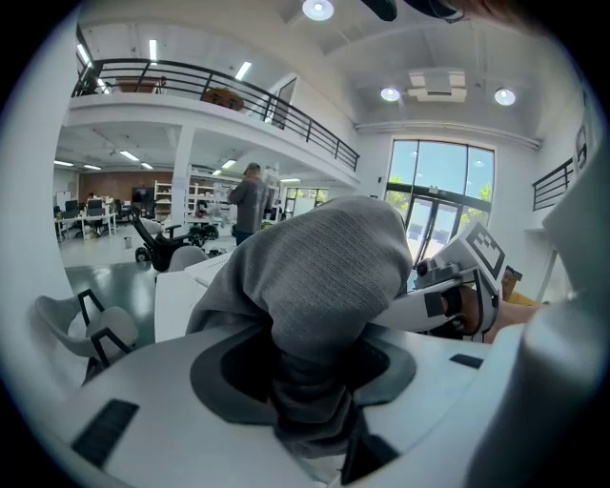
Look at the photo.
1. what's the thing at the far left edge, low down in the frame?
It's a light grey chair with dark armrests.
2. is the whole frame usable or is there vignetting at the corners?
The corners are black from the fisheye lens, so only the rounded central area is usable.
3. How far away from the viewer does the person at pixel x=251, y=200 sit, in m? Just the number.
1.61
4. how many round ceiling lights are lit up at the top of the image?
There are three round ceiling lights lit up.
